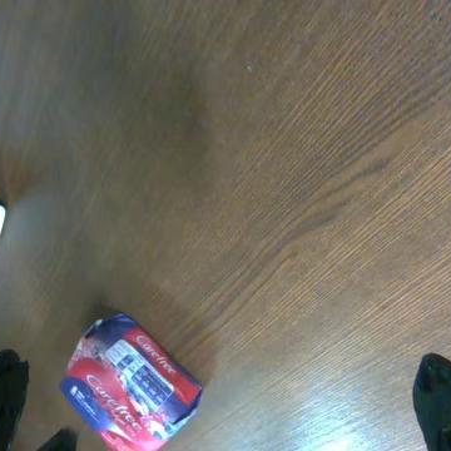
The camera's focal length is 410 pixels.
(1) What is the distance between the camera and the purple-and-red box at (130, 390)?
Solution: Approx. 15 inches
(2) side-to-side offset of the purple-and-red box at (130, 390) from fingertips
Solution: Left: 3 inches
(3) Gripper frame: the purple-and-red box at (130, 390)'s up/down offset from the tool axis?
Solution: Down: 9 inches
